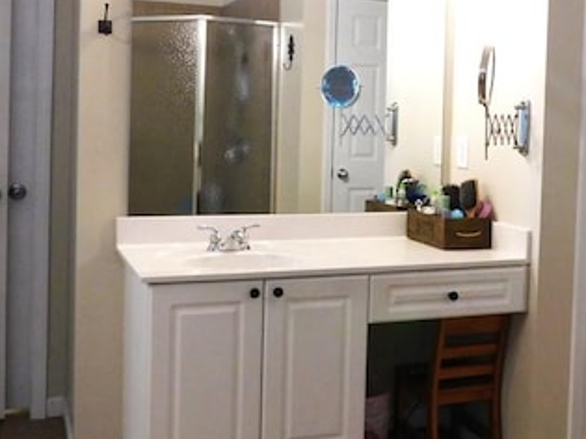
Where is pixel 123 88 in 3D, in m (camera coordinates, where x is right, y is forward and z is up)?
(-0.59, 2.73, 0.46)

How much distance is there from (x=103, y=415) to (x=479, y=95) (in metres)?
1.79

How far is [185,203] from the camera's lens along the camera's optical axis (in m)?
2.81

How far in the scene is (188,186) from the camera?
9.20 ft

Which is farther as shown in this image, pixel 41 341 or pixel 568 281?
pixel 41 341

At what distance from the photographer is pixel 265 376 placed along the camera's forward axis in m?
2.42

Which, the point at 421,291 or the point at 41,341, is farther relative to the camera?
the point at 41,341

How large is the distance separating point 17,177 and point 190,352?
1.30 meters

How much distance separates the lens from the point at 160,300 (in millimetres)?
2294

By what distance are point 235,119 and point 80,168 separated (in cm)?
56

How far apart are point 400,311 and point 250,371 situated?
523 mm

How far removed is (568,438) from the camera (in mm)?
2789

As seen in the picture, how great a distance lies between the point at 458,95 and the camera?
309cm

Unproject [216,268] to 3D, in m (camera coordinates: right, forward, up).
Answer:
(-0.24, 2.49, -0.15)

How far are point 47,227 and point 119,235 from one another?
0.59 meters

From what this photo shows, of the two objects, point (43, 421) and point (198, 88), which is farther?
point (43, 421)

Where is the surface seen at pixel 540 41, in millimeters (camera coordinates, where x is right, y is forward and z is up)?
(842, 2603, 605)

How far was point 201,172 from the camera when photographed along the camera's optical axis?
281cm

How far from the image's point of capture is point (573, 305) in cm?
273

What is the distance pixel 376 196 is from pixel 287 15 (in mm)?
778

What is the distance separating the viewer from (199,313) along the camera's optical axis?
234cm
